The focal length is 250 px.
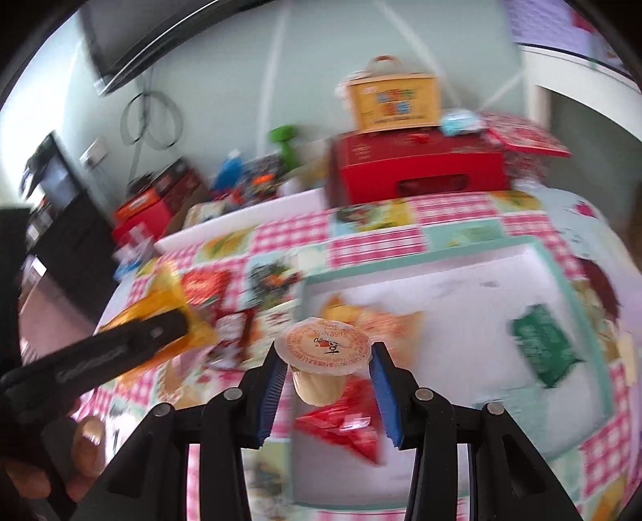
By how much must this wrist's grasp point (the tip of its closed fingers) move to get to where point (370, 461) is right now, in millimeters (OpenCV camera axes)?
(29, 82, 2)

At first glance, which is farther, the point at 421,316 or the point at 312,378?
the point at 421,316

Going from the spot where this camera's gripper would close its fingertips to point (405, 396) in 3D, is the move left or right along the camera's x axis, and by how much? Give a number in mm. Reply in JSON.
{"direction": "right", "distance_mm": 27}

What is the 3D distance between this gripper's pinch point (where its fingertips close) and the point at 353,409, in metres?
0.057

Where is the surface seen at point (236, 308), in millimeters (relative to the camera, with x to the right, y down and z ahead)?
(-119, 35, 316)

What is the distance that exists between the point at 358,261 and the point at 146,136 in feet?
2.593

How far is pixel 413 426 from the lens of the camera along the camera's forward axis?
2.56 inches

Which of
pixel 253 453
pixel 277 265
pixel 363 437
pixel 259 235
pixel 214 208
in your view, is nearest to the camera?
pixel 363 437

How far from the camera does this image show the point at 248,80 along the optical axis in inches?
17.97

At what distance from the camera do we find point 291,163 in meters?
0.604

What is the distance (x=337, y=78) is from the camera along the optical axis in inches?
18.00

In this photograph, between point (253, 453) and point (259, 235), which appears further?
point (259, 235)

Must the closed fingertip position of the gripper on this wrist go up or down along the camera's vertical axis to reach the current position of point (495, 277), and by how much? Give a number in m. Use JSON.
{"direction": "up", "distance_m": 0.042}

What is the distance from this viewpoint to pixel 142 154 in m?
0.576

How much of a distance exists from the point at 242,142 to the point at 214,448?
73.7cm

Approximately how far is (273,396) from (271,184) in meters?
0.571

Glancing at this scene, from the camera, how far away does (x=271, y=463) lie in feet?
0.589

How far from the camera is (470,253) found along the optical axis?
0.245 meters

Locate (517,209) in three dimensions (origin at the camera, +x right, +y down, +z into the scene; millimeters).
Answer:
(281, -107, 271)

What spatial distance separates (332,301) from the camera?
24.3cm

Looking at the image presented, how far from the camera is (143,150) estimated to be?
0.564 meters

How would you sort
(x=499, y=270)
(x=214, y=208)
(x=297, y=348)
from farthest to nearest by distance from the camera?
(x=214, y=208) → (x=499, y=270) → (x=297, y=348)

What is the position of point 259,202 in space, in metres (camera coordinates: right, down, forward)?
(-0.150, -0.183, 0.529)

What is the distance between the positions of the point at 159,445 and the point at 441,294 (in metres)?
0.262

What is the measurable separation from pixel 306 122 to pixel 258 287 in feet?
1.608

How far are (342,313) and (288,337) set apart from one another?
11.1 centimetres

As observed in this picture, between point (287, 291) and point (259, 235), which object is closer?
point (287, 291)
